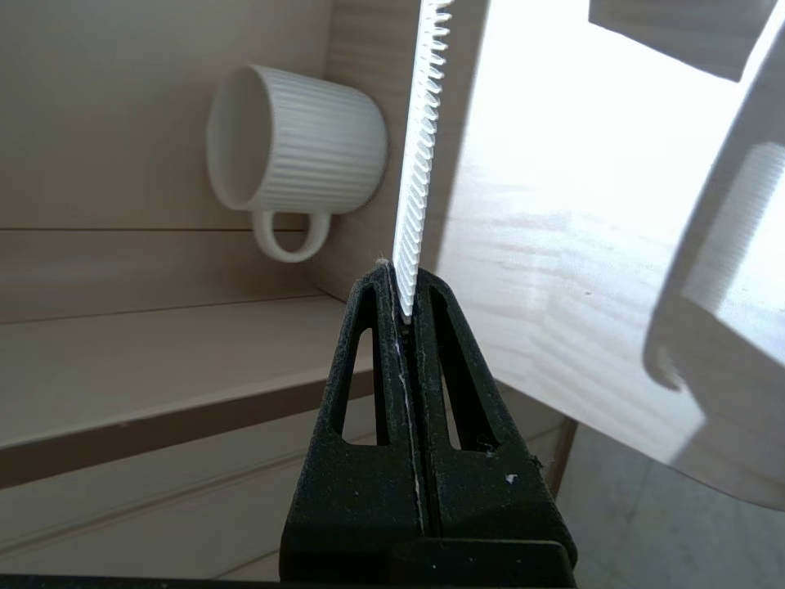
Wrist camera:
Operator: I need the width of the white ribbed mug.
Robot: 4.9 inches.
Operator: Quick one: depth of the white ribbed mug?
Robot: 12.9 inches.
